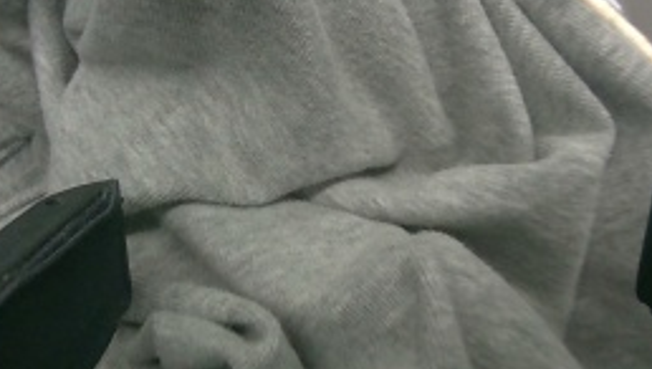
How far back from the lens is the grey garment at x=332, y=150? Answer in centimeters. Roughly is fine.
10 cm.
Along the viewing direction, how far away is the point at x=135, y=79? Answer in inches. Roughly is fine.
4 in.
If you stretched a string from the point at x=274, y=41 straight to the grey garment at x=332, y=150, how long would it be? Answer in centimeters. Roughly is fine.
2 cm.
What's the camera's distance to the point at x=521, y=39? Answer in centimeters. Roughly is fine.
10 cm.
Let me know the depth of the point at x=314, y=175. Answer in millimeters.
100 mm.
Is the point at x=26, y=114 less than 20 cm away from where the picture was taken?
Yes.
